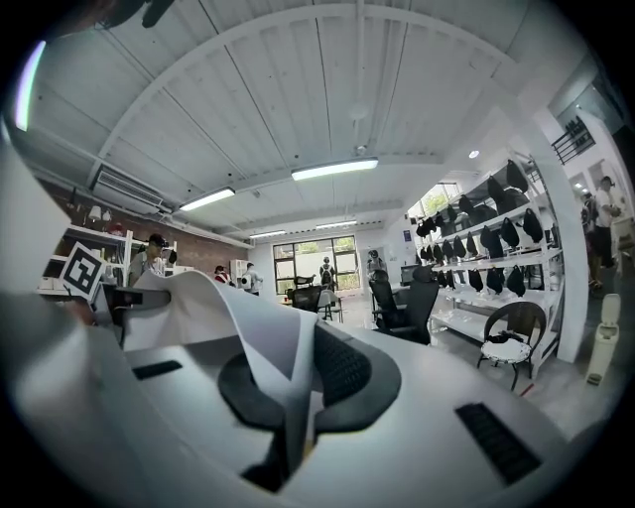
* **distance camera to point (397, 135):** 1.6 meters.
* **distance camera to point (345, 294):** 5.1 meters.
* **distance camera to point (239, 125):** 1.3 meters.
